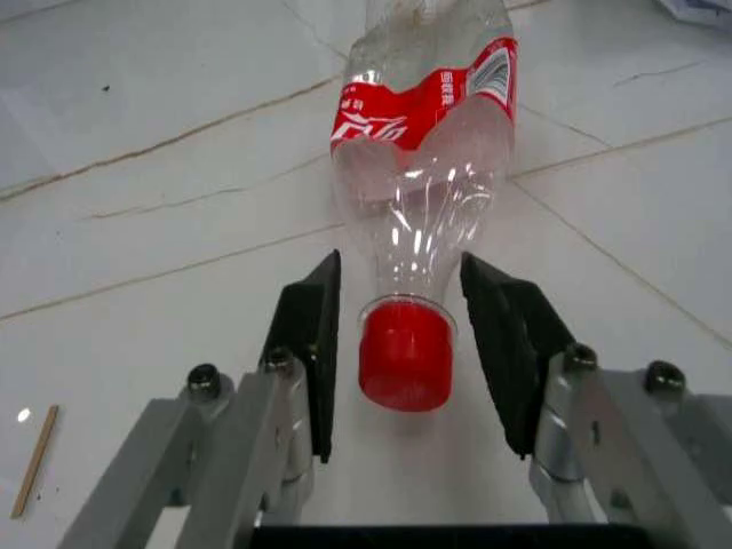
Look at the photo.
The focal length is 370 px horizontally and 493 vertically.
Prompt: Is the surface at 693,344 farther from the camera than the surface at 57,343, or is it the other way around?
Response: surface at 57,343

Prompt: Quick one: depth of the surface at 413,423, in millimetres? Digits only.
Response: 131

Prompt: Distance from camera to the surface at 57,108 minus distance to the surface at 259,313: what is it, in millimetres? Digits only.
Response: 151

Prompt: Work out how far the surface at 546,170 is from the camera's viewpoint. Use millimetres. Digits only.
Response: 173

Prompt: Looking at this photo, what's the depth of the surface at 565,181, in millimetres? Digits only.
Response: 168

